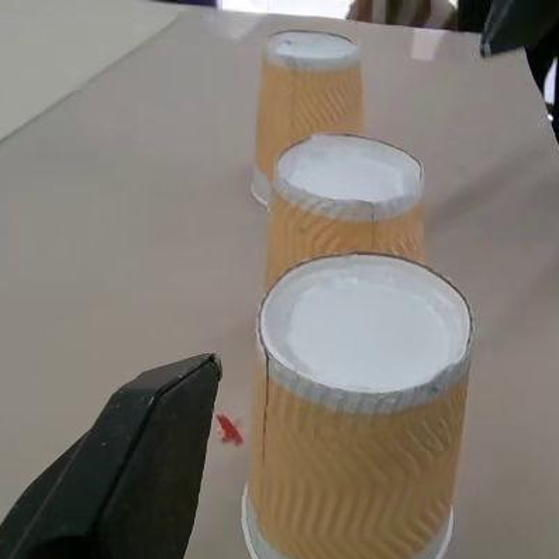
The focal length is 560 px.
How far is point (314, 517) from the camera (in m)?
0.14
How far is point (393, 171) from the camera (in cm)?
19.5
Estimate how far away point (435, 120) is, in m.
0.46
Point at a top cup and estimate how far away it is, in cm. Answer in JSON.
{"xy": [311, 90], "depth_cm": 29.0}
